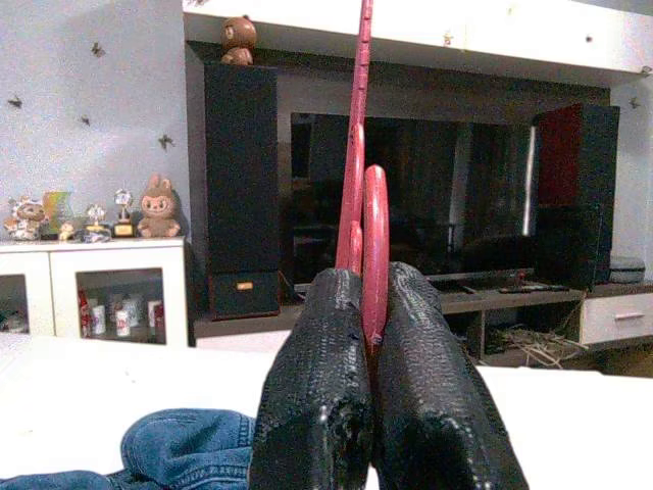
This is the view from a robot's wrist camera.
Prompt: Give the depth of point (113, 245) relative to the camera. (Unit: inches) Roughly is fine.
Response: Estimated at 48 inches.

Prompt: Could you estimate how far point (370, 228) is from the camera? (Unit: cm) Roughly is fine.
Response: It's about 8 centimetres away.

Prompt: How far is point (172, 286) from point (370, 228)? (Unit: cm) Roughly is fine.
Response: Roughly 128 centimetres.

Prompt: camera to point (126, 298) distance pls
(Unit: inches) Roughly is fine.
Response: Close to 52 inches.

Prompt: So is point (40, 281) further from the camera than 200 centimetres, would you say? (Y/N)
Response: N

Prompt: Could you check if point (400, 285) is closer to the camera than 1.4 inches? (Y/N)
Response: N

